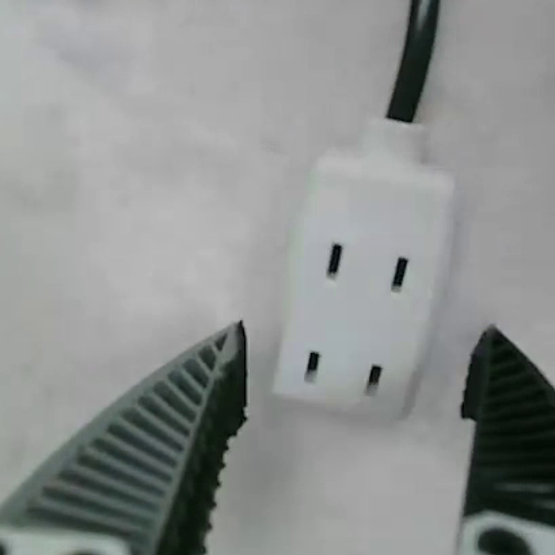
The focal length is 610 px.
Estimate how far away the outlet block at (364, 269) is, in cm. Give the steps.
Actual size: about 5.7 cm
Endpoints: (334, 407), (398, 122)
Apparent size = sqrt((398 - 334)^2 + (407 - 122)^2) = 292 px
Depth = focal length * actual size / apparent size = 610 * 5.7 / 292 = 11.9 cm
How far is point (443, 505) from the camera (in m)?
0.151
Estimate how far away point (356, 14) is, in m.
0.120
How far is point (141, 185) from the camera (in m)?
0.136
